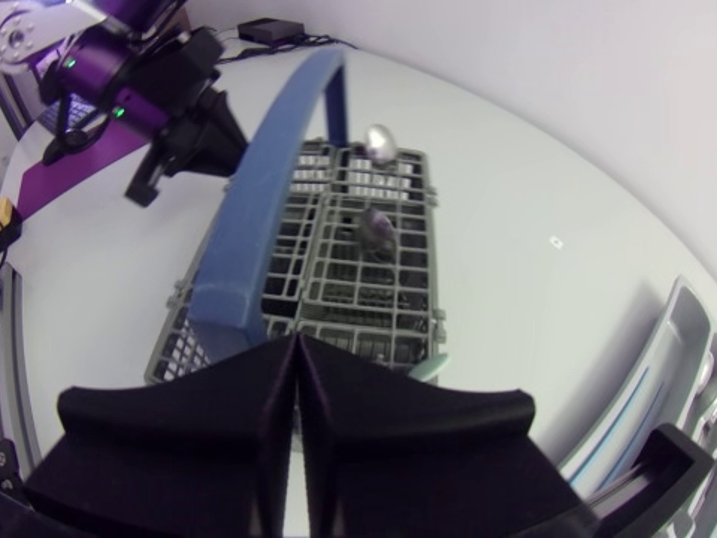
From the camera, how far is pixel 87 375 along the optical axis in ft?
0.820

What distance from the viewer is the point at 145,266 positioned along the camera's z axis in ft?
1.103

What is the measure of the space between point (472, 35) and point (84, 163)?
0.816m

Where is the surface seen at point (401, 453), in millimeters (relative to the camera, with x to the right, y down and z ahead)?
(7, 25, 42)

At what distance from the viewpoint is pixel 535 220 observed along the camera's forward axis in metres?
0.396

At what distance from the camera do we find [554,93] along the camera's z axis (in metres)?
0.487

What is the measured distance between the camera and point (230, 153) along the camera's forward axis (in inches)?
10.08

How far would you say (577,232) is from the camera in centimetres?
38.6

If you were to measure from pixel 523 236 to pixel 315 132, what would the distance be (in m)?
0.343

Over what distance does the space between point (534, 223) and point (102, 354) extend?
52.0 centimetres

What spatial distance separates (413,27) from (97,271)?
30.53 inches

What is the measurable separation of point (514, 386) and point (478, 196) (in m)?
0.245

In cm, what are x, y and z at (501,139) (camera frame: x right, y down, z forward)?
(24.8, -21.0, 50.8)

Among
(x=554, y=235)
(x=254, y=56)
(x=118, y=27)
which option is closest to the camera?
(x=118, y=27)

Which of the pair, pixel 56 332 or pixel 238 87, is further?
pixel 238 87

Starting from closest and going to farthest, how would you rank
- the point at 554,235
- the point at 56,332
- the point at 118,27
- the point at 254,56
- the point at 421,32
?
the point at 118,27
the point at 56,332
the point at 554,235
the point at 421,32
the point at 254,56

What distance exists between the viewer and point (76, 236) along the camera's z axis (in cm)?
36.3

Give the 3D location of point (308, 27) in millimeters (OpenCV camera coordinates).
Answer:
(-127, -762, 870)

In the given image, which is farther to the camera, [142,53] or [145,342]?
[145,342]

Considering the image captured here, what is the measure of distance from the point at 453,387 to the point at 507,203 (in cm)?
25.7

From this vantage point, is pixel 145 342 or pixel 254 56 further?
pixel 254 56

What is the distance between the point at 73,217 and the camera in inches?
15.25

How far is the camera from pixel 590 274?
346 millimetres
